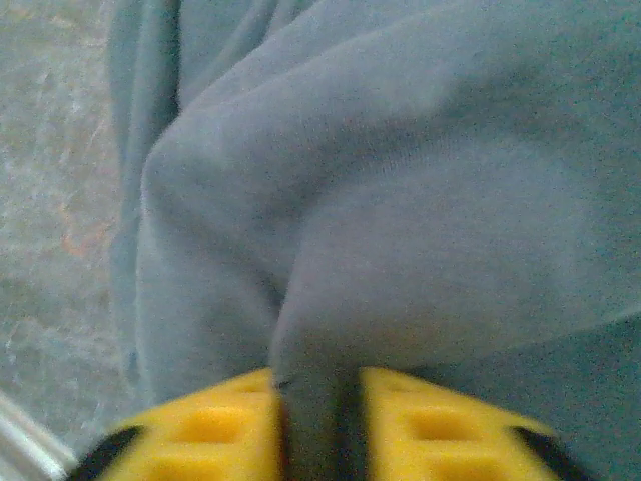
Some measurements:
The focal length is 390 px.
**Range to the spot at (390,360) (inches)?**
From the lens, the spot at (390,360) is about 3.8 in away.

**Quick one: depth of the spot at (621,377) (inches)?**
The spot at (621,377) has a depth from the camera of 4.1 in.

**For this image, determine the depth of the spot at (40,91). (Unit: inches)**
The estimated depth of the spot at (40,91) from the camera is 7.7 in.

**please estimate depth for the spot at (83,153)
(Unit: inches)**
From the look of it, the spot at (83,153) is 7.5 in from the camera.

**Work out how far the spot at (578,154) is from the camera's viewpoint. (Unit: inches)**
The camera sees the spot at (578,154) at a depth of 3.7 in.

